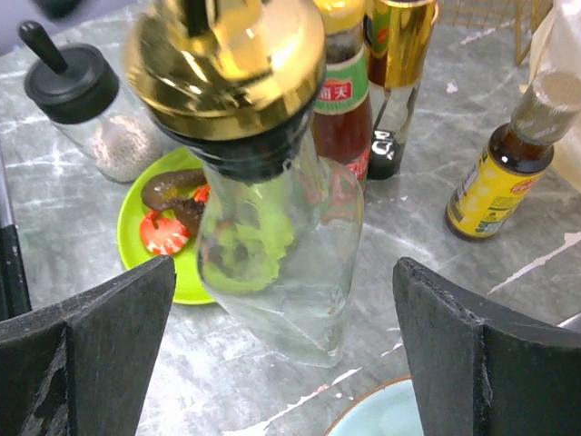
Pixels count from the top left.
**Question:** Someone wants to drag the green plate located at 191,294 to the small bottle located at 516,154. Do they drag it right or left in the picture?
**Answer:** right

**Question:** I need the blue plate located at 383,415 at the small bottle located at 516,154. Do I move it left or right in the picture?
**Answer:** right

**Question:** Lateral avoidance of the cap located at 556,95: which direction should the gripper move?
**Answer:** left

